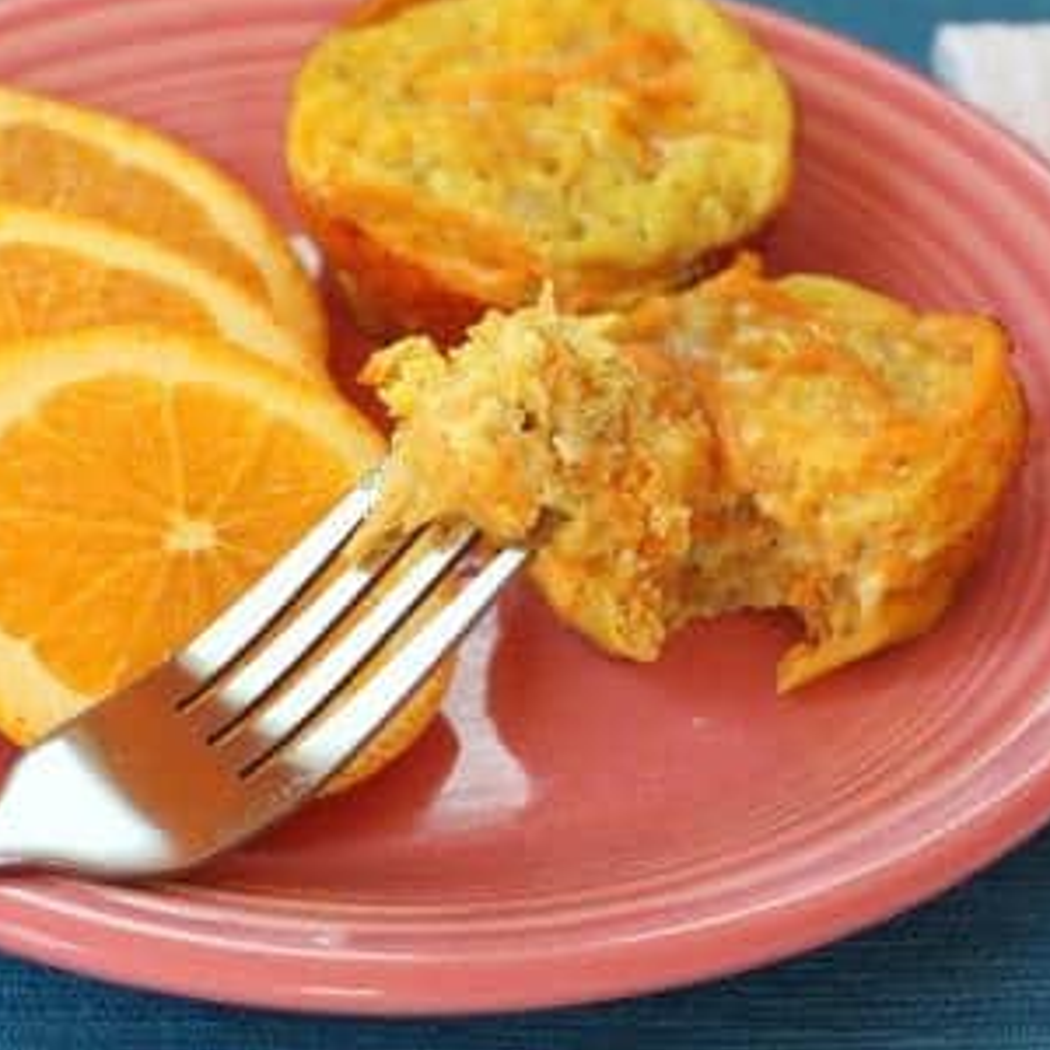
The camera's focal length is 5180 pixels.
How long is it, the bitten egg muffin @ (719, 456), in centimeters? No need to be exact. About 8 cm
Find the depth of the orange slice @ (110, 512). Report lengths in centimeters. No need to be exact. About 68 cm
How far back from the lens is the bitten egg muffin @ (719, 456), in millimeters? About 691 mm
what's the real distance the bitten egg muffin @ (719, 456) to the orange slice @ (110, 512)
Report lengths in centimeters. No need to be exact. About 8 cm
